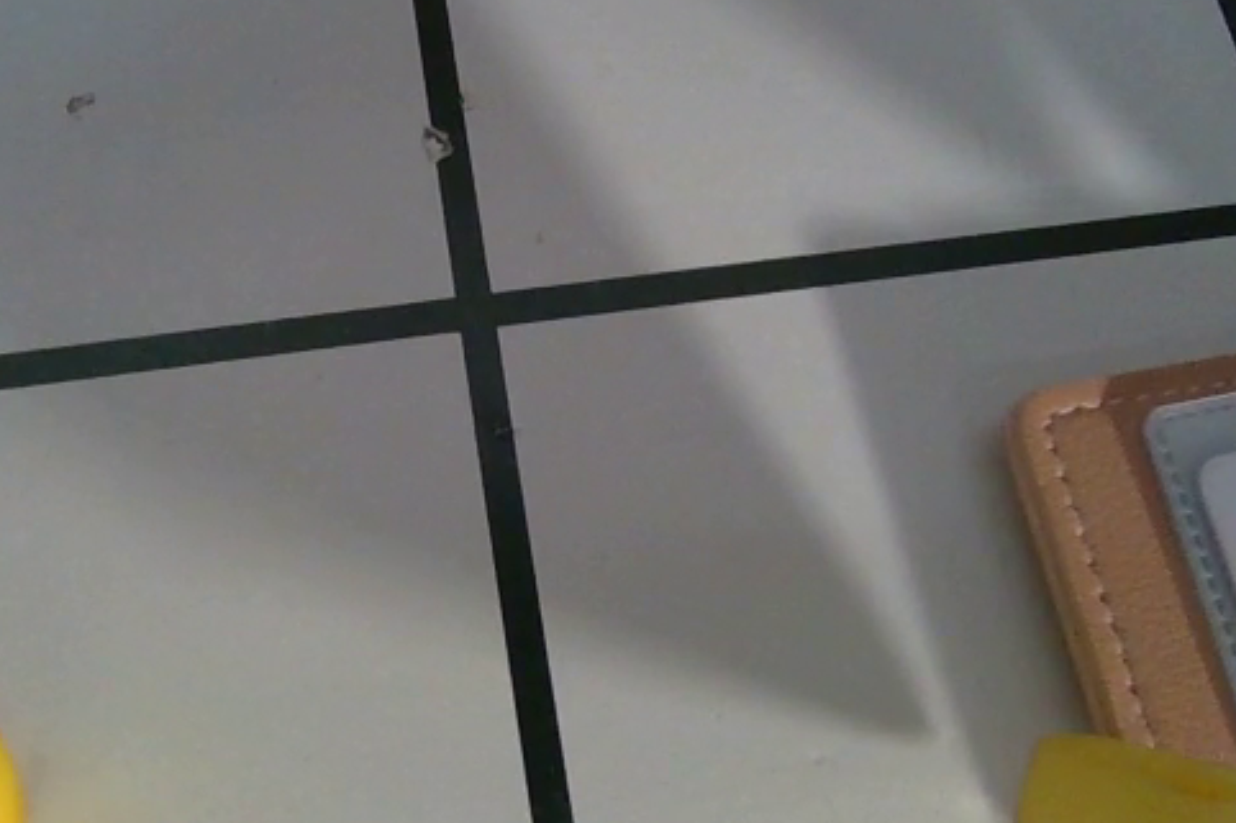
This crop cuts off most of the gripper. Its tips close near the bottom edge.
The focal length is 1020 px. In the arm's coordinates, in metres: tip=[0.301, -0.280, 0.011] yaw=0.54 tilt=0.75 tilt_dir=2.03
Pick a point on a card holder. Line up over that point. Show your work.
Card holder: at (1147, 539)
Going straight down, the gripper lands at: (511, 782)
Error right in the image ≈ 0.065 m
Error up in the image ≈ 0.023 m
Image right, in the arm's axes = (cos(yaw), sin(yaw)) = (cos(0.54), sin(0.54)) = (0.858, 0.514)
Image up, in the arm's axes = (-sin(yaw), cos(yaw)) = (-0.514, 0.858)
Move = error right · image right + error up · image up = 0.065 · (0.858, 0.514) + 0.023 · (-0.514, 0.858) = (0.044, 0.053) m
Goal = tip + move = (0.301, -0.280) + (0.044, 0.053) = (0.345, -0.227) m
Distance to move = √(0.044² + 0.053²) = 0.069 m
Already lined up (within 0.02 m)? 0.069 ≥ 0.02, so no
